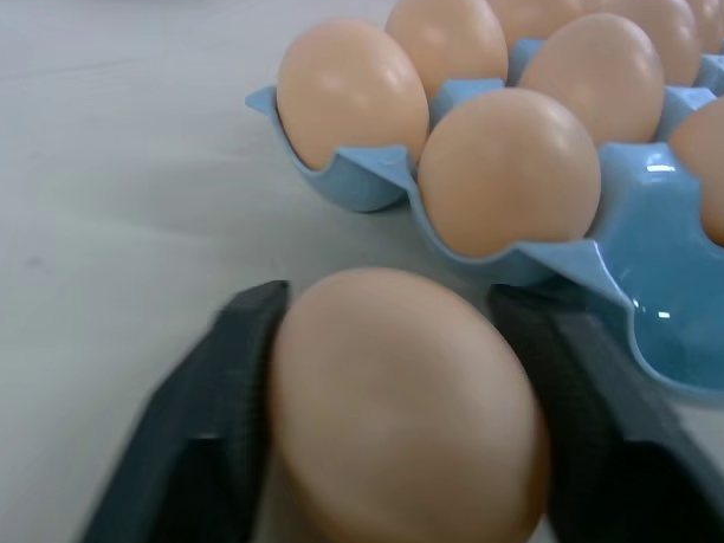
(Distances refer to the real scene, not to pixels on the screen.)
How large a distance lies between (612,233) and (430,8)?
85mm

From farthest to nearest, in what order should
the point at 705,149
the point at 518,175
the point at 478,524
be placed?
the point at 705,149 → the point at 518,175 → the point at 478,524

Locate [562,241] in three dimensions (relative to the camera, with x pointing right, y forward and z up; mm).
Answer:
(39, 91, 6)

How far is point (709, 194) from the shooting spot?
0.108 m

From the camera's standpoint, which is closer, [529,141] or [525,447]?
[525,447]

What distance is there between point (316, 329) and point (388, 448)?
0.022 meters

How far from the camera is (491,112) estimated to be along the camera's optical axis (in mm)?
91

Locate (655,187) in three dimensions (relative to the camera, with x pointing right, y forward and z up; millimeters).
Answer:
(63, 100, 18)

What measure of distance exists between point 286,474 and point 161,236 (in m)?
0.080

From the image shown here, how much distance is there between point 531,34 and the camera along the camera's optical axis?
0.512 ft

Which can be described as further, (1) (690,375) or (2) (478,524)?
(1) (690,375)

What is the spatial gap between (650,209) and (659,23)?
8.2 cm

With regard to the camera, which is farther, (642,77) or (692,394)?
(642,77)

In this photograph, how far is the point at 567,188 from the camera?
0.291 ft

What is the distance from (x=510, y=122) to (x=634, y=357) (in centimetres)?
4.9

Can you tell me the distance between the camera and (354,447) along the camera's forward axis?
63 millimetres

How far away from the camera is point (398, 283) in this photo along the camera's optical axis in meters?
0.086

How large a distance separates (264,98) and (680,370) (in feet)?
0.380

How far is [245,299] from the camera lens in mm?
90

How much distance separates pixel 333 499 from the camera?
6.3cm

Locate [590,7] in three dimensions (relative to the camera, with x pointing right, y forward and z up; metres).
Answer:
(0.086, 0.174, 0.099)

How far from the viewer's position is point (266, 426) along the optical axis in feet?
0.240

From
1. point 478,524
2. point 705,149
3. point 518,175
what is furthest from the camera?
point 705,149
